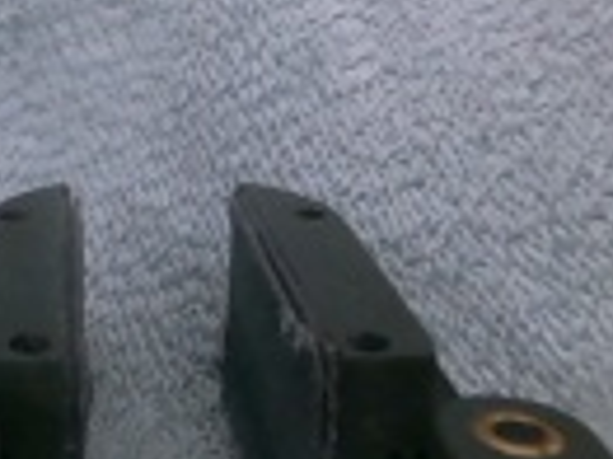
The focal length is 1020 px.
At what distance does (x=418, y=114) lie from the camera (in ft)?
0.422

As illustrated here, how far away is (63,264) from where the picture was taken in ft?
0.283

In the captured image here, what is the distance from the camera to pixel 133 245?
11.8cm

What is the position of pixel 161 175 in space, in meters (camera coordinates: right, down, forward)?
(-0.018, -0.007, 0.124)

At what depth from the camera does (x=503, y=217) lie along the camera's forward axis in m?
0.122

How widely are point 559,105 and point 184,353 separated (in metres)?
0.054

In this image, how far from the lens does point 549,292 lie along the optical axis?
0.117 meters

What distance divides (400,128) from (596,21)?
0.028 meters

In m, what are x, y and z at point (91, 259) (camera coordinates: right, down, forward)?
(-0.025, 0.004, 0.117)

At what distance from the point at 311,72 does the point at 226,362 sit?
0.043 meters

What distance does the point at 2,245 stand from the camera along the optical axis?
88mm

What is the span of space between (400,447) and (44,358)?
0.089 feet

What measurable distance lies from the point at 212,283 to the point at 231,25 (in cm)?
3.8

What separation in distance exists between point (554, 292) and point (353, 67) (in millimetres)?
37

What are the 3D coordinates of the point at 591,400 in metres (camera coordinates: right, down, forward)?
(0.027, 0.017, 0.112)

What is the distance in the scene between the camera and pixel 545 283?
4.65 inches

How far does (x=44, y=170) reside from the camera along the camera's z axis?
124 millimetres

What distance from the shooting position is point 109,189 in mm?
123
